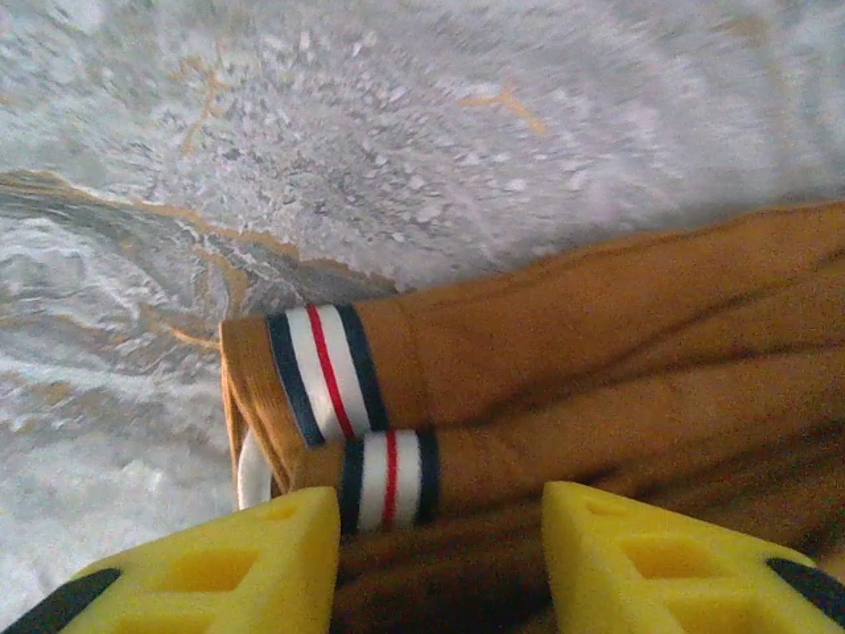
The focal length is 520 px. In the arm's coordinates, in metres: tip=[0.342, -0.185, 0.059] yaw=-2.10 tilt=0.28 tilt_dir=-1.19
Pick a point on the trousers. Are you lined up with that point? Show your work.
Trousers: at (594, 332)
Going straight down, the gripper lands at: (426, 481)
Error right in the picture ≈ 0.042 m
Error up in the picture ≈ 0.025 m
Picture right, in the arm's axes = (cos(yaw), sin(yaw)) = (cos(-2.10), sin(-2.10)) = (-0.505, -0.863)
Picture up, in the arm's axes = (-sin(yaw), cos(yaw)) = (0.863, -0.505)
Move = error right × picture right + error up × picture up = 0.042 × (-0.505, -0.863) + 0.025 × (0.863, -0.505) = (0.000, -0.049) m
Target = tip + move = (0.342, -0.185) + (0.000, -0.049) = (0.342, -0.234) m
Distance to move = √(0.000² + (-0.049)²) = 0.049 m
Lined up (within 0.02 m)? 0.049 ≥ 0.02, so no
